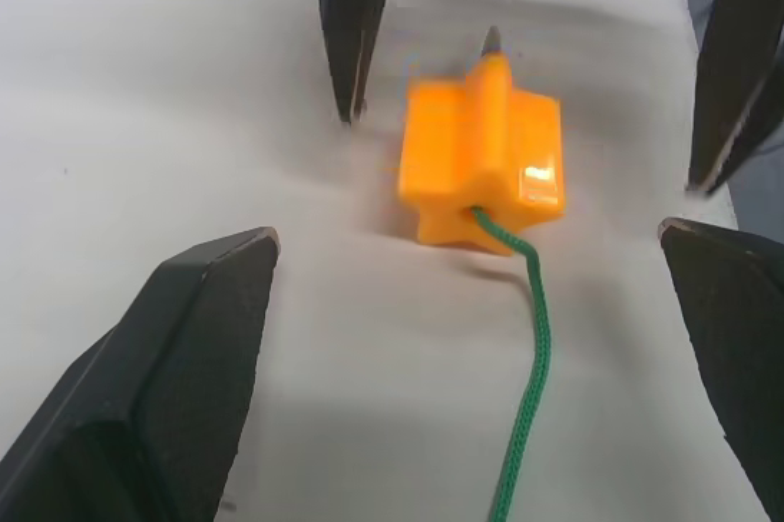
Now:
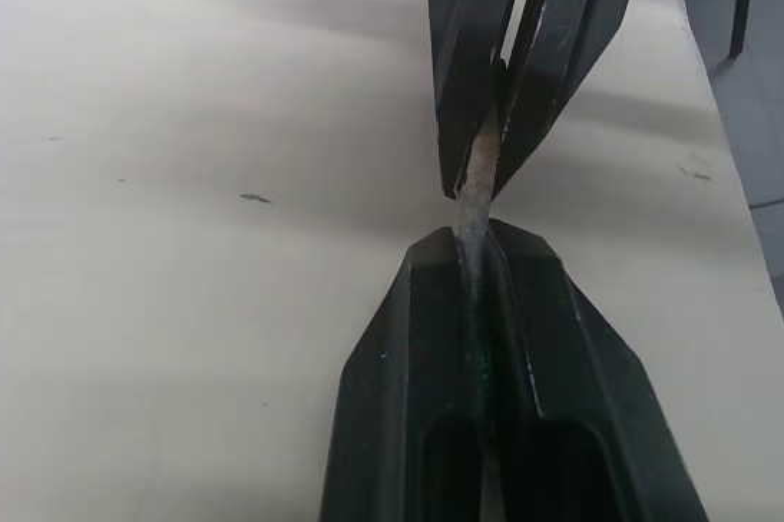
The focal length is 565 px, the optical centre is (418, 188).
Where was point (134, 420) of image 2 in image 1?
out of view
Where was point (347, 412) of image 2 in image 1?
on the gripper
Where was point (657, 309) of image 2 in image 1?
out of view
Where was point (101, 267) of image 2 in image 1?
out of view
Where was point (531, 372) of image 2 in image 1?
on the gripper
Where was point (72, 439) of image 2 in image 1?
out of view
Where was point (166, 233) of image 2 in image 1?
out of view
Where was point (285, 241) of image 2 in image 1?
out of view
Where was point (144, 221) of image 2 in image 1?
out of view
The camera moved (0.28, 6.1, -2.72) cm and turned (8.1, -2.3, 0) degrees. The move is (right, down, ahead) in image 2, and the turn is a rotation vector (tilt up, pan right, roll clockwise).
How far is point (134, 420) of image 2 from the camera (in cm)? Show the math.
Match in image 1: out of view, so can't triangulate
Depth ≈ 8.4 cm
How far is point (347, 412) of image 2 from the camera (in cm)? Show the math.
Match in image 1: it moves with the camera, so can't triangulate
Depth ≈ 6.3 cm
